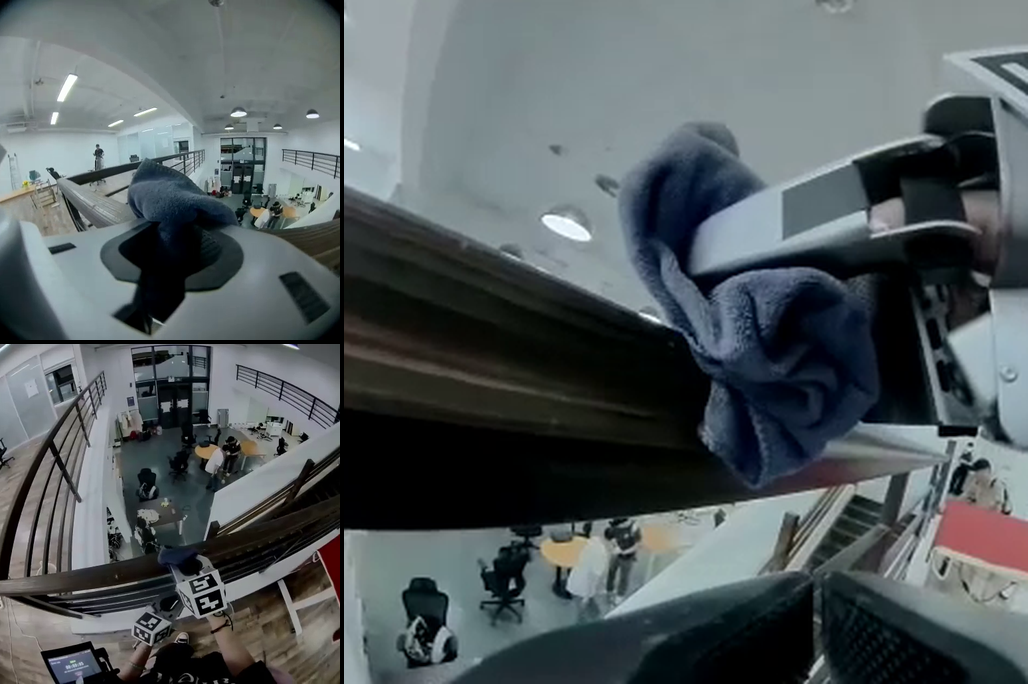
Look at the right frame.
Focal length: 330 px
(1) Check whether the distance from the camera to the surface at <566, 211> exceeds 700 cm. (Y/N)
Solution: N
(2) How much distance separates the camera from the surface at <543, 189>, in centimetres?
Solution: 510.8 cm
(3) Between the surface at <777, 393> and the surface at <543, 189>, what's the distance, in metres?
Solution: 5.929 m
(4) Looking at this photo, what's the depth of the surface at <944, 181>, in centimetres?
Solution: 9.7 cm
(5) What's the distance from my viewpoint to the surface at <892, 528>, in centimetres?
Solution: 62.2 cm
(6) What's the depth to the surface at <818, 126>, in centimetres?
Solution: 285.2 cm
